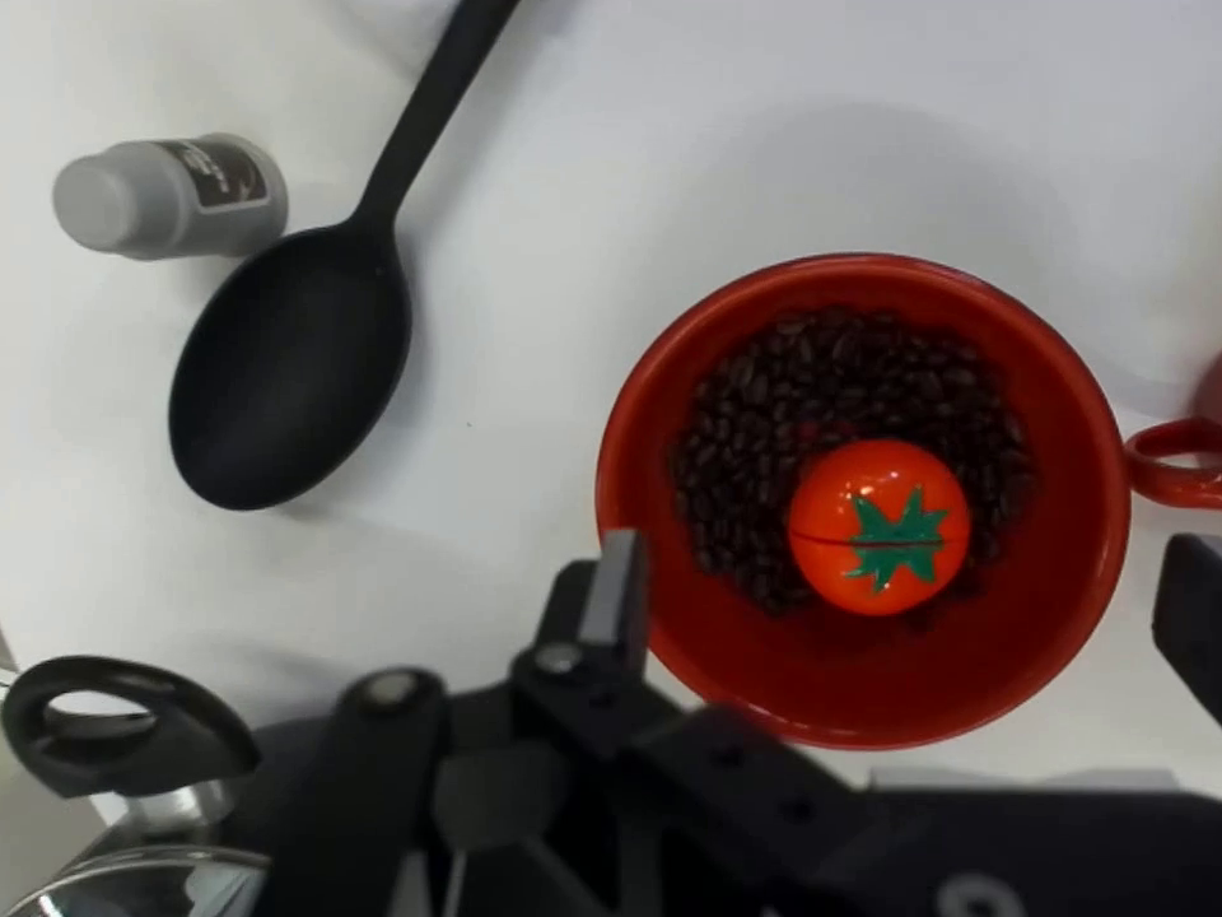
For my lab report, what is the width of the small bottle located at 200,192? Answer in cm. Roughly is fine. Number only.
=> 4
